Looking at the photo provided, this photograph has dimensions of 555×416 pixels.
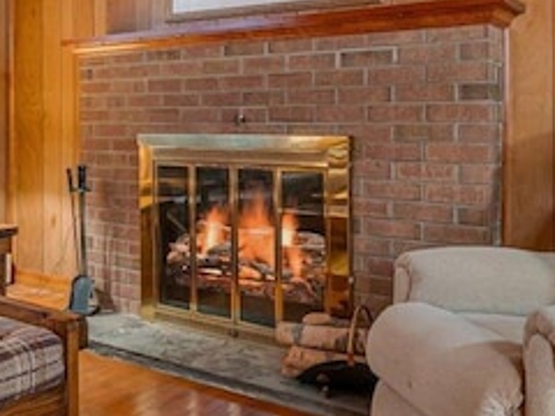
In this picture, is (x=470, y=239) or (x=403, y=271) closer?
(x=403, y=271)

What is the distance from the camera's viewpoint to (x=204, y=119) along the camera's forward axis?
3181mm

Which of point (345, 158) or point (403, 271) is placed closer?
point (403, 271)

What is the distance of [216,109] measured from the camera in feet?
10.3

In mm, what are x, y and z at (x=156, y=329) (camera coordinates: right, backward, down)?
(-566, -3295, 543)

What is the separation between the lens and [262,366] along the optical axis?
284 centimetres

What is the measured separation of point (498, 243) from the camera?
262 cm

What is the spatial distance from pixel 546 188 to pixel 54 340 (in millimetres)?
1740

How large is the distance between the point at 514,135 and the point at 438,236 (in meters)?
0.46

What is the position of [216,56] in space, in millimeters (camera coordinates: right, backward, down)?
(-280, -3119, -685)

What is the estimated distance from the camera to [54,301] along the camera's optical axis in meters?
3.81

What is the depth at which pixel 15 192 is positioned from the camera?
4121 mm

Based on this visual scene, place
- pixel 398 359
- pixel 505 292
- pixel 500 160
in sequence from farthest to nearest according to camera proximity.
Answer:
1. pixel 500 160
2. pixel 505 292
3. pixel 398 359

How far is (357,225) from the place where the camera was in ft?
9.35

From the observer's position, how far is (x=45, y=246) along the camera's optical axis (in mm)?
4001

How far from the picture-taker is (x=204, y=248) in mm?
3252

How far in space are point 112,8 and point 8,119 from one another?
41.8 inches

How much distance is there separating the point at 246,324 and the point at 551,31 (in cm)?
169

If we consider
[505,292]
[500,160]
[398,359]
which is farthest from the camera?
[500,160]

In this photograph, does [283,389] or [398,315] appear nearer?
[398,315]

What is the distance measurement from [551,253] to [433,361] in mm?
960

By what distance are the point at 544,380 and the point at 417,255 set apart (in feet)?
2.36

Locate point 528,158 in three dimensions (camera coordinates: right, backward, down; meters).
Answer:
(0.88, -2.63, -0.19)
